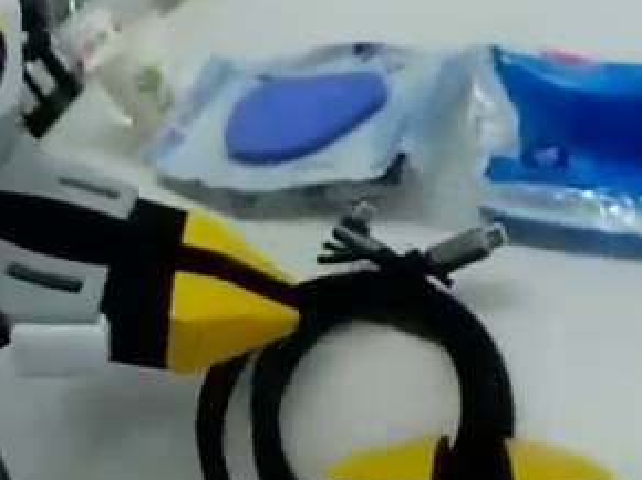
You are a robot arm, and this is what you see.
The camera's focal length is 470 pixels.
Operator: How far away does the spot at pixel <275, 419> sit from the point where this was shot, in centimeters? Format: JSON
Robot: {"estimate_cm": 16}
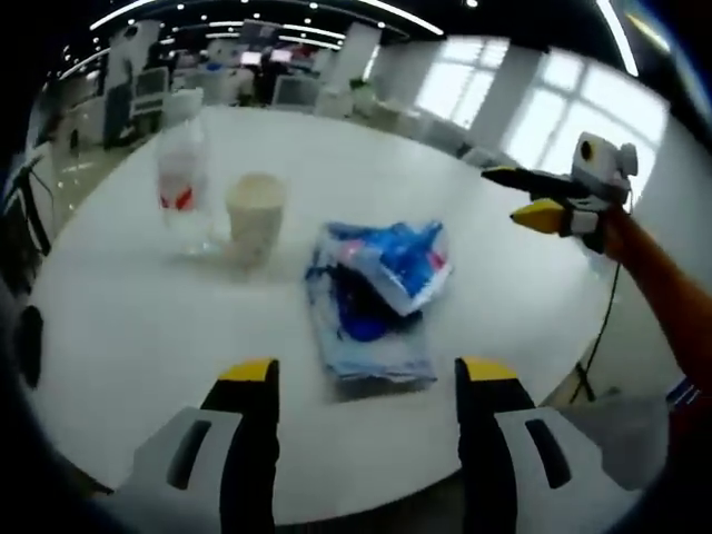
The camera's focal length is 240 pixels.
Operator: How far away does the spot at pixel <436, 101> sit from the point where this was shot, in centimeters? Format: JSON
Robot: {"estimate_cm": 326}
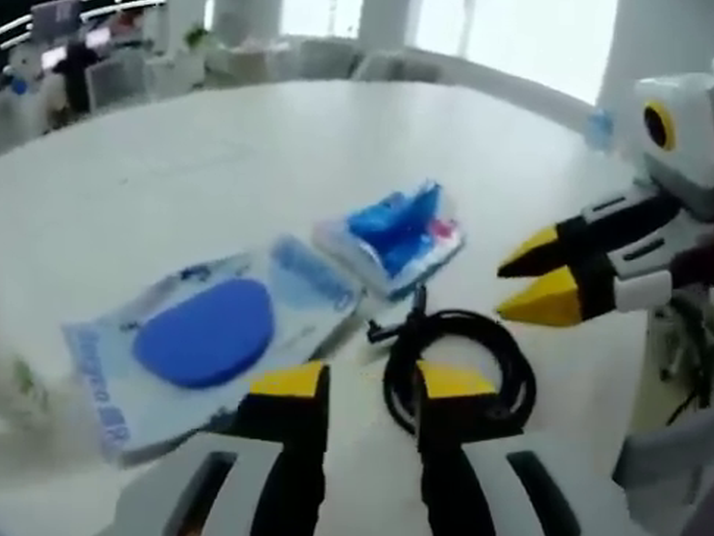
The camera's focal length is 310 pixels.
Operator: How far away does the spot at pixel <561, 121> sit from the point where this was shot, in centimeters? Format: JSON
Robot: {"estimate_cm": 164}
